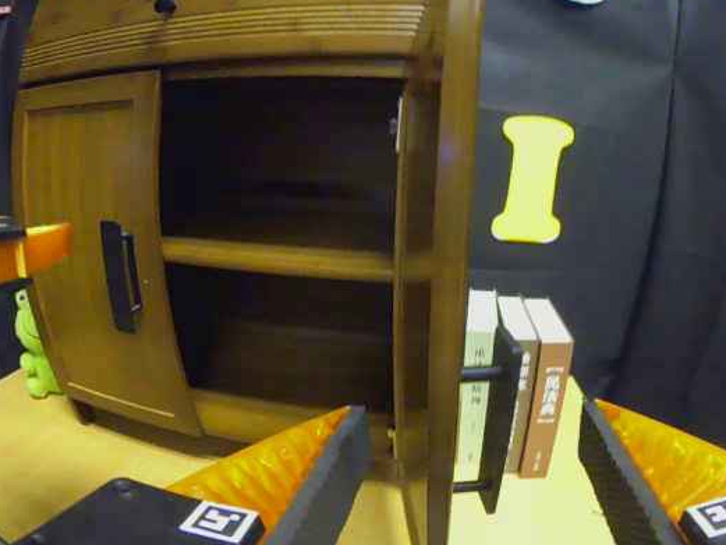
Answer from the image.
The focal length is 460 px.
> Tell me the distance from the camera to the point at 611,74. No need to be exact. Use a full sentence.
The range from the camera to the point at 611,74 is 80 cm.
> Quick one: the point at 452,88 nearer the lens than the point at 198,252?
Yes.
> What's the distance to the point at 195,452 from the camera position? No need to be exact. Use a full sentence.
The point at 195,452 has a depth from the camera of 63 cm.
